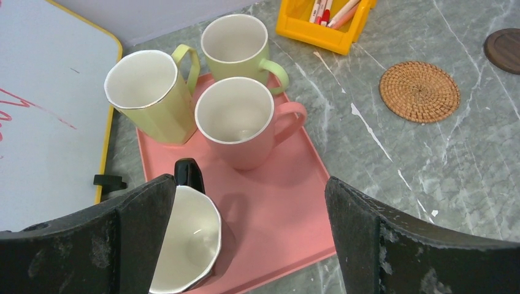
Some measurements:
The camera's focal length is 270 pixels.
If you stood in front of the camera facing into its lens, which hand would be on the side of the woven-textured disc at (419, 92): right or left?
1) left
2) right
1)
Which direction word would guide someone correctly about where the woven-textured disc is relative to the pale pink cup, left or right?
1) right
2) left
1)
